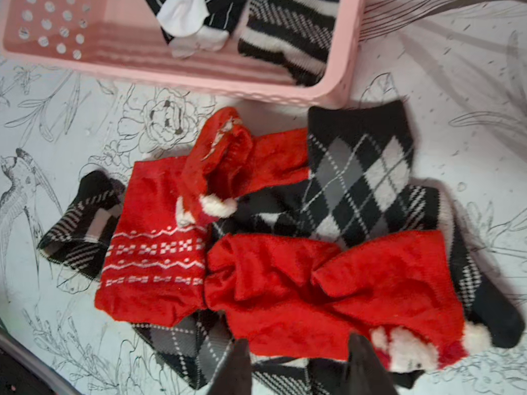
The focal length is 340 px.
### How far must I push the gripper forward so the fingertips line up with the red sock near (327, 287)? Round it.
about 4 inches

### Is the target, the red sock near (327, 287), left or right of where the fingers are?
right

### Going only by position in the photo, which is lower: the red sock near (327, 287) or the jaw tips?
the jaw tips

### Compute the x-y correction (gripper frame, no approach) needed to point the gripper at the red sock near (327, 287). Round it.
right: 1 inch, down: 3 inches

